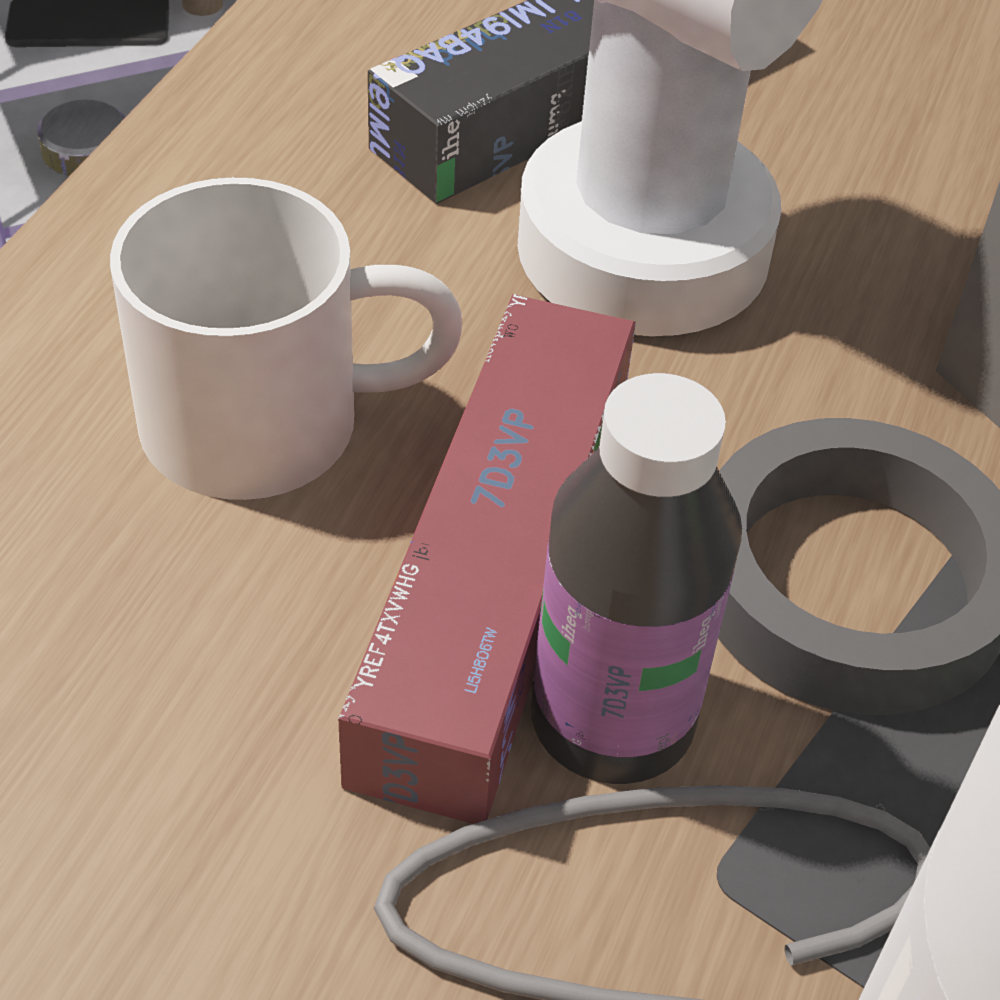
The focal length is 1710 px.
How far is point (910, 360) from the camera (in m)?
0.629
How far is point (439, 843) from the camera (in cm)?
48.2
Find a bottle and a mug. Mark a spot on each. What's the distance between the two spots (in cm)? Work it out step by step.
Bottle: pixel (636, 585), depth ≈ 43.5 cm
Mug: pixel (262, 377), depth ≈ 52.9 cm
Gap in the image plane ≈ 12.4 cm
Depth gap = 52.9 - 43.5 = 9.4 cm
Straight-line distance = sqrt(gap in the image plane^2 + depth gap^2) = sqrt(12.4^2 + 9.4^2) = 15.6 cm
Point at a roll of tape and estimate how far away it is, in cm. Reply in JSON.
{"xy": [844, 654], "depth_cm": 50.9}
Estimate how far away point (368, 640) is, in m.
0.535
